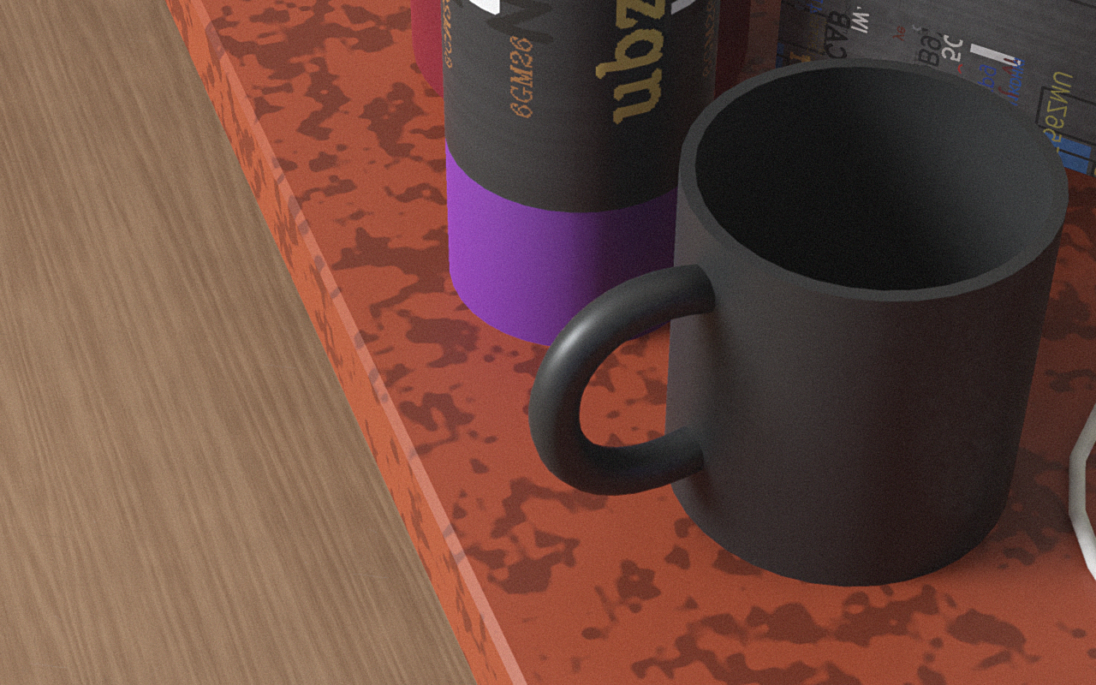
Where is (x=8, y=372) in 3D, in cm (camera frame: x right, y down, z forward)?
(-35.8, 2.0, 154.7)

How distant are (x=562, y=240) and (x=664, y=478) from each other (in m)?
0.064

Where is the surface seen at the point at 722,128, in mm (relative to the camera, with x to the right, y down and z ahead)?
(35, -43, 470)

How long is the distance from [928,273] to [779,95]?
0.058m

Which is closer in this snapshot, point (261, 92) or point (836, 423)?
point (836, 423)

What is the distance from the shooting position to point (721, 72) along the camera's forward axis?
59.4 centimetres

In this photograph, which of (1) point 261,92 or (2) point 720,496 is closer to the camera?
(2) point 720,496

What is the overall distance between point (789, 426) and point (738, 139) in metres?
0.064

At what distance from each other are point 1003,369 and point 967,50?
0.146 m

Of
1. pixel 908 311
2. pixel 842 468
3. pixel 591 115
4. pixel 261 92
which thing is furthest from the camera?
pixel 261 92

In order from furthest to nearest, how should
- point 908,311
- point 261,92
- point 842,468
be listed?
point 261,92
point 842,468
point 908,311

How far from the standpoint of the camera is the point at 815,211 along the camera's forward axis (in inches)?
19.81

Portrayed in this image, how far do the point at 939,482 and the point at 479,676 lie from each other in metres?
0.106

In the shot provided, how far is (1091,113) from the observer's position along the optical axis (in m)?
0.565

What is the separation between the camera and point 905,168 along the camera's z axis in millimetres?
492

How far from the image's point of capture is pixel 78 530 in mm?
1444

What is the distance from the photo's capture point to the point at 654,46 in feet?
1.569

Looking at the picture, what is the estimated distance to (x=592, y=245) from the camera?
20.07 inches

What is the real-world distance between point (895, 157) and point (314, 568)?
3.186ft

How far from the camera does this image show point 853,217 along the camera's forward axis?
1.656 ft

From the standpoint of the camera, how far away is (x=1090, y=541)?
19.02 inches

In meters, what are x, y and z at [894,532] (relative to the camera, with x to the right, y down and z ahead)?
(0.070, 0.038, 0.468)
